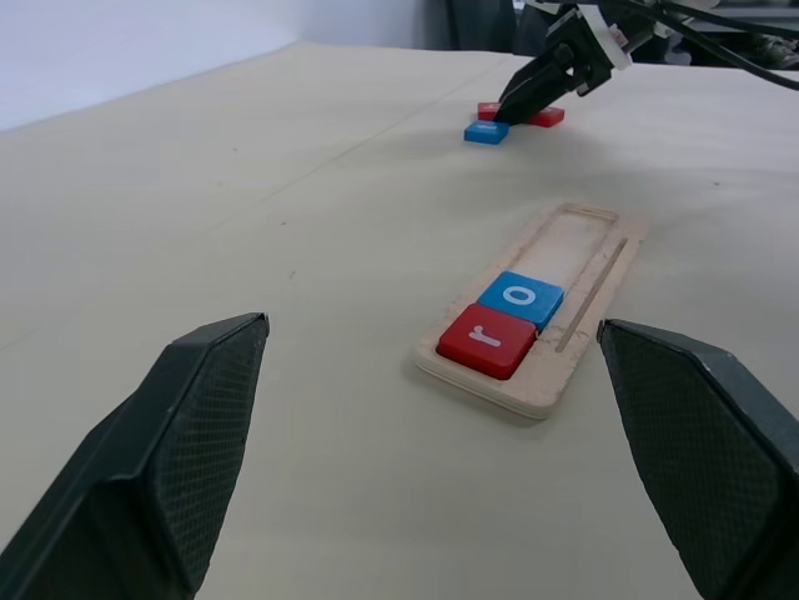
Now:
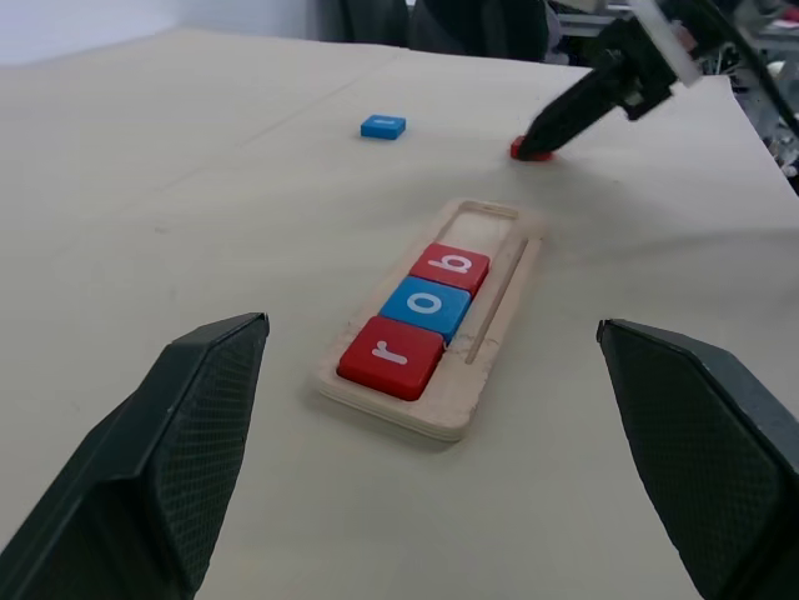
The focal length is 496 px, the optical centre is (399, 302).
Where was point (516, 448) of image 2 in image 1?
[600, 430]
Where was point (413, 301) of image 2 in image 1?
[509, 293]
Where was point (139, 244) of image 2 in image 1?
[267, 234]
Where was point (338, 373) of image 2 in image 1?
[437, 351]
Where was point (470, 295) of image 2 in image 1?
[563, 291]
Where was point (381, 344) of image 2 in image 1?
[477, 328]
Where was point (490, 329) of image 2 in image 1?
[581, 322]
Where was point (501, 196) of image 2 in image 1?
[601, 199]
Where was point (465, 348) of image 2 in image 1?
[555, 337]
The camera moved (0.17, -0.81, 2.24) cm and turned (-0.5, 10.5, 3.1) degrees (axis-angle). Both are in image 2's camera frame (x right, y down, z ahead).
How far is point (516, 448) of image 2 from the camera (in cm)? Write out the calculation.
Same point in image 1: (600, 430)
Lens distortion: small
With the camera's turn undone = (600, 430) rotated by (0.5, -10.5, -3.1) degrees = (506, 410)
Shift in y = 410 - 448 = -38 px
Pixels from centre = 410 - 302 = 108 px
Depth = (focal length * move down - pixels from centre * move ahead) / shift = (496 * (-0.81) - 108 * 2.24) / (-38) = (-401.76 - 241.92) / (-38) = -643.68 / (-38) = 16.9 cm
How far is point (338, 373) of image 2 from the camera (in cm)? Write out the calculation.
Same point in image 1: (437, 351)
Lens distortion: small
With the camera's turn undone = (437, 351) rotated by (0.5, -10.5, -3.1) degrees = (348, 347)
Shift in y = 347 - 373 = -26 px
Pixels from centre = 347 - 302 = 45 px
Depth = (focal length * move down - pixels from centre * move ahead) / shift = (496 * (-0.81) - 45 * 2.24) / (-26) = (-401.76 - 100.8) / (-26) = -502.56 / (-26) = 19.3 cm
